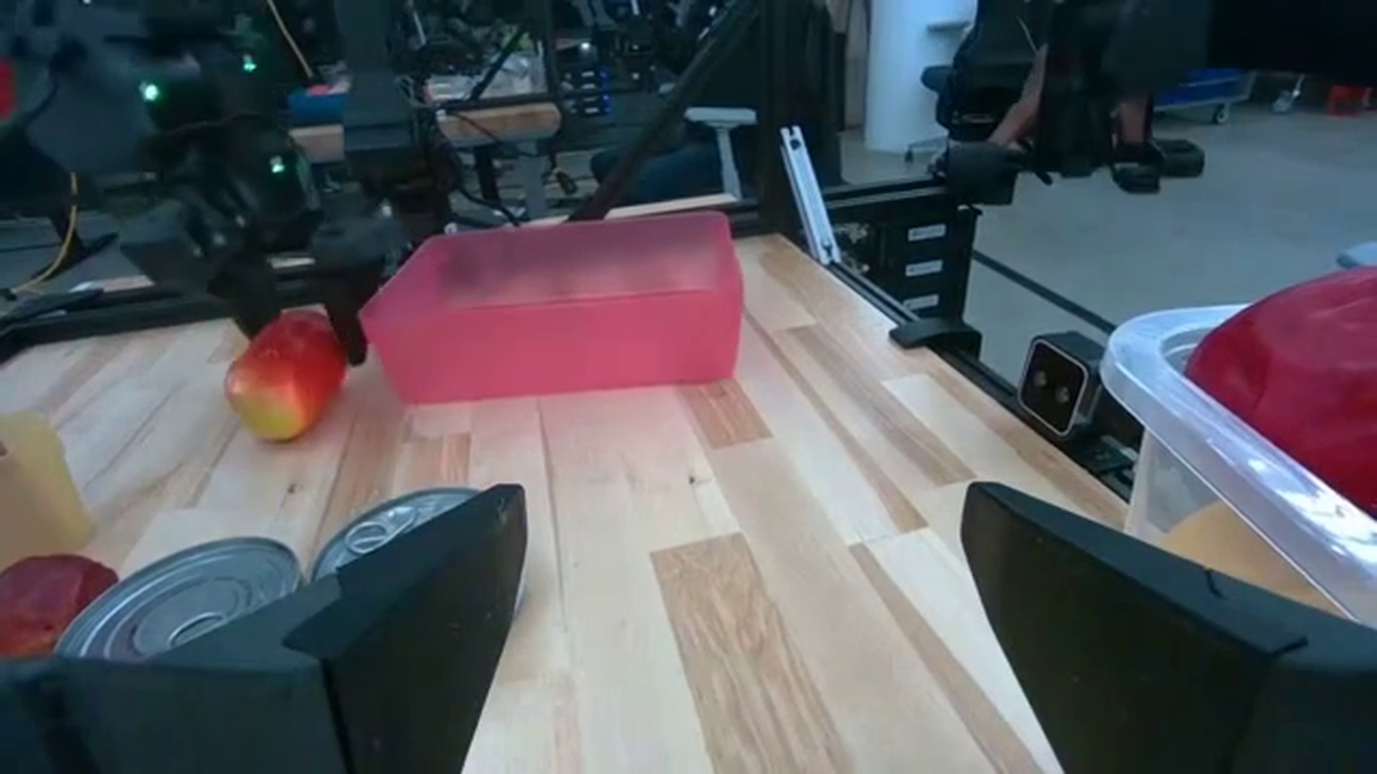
If a grasp were aimed at the exact centre of this view, on which side of the red apple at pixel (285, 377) would the gripper close, right or left? Answer: Right.
With sorted(objs, key=lambda o: o.x), would the red apple appear before or after a detection at the image's centre column? Answer: Before.
